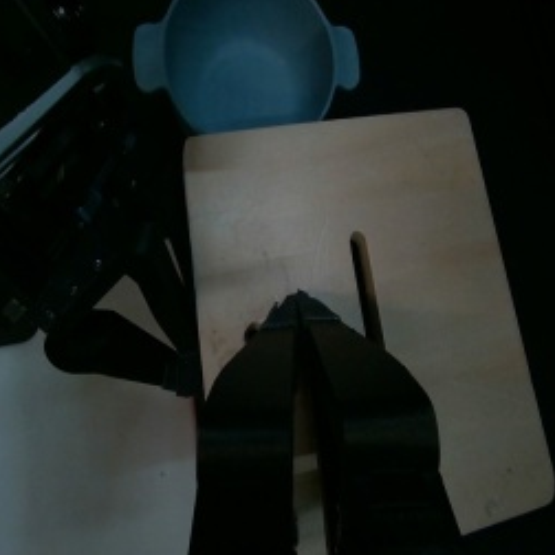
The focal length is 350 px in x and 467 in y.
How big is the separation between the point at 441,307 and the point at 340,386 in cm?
9.4

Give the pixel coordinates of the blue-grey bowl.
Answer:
(238, 58)

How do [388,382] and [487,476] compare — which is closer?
[388,382]

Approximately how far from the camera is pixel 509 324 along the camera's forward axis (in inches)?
6.25

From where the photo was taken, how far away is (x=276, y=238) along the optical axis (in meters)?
0.148

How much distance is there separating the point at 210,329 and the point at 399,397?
8.2 cm

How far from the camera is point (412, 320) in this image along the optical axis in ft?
0.496

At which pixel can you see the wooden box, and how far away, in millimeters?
(415, 238), 158 millimeters

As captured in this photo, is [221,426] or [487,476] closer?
[221,426]

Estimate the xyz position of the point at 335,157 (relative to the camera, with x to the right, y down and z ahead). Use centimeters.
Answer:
(2.7, -4.2, 15.9)

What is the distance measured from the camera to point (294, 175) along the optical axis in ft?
0.506

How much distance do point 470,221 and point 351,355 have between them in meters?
0.108

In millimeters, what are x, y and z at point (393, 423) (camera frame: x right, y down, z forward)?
(24, 23, 72)

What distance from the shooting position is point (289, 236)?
14.9 cm

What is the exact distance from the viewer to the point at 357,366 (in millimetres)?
87

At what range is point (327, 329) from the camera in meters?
0.107

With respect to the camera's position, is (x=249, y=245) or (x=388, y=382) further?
(x=249, y=245)

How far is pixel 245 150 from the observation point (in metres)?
0.153

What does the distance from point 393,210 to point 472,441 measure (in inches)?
3.25
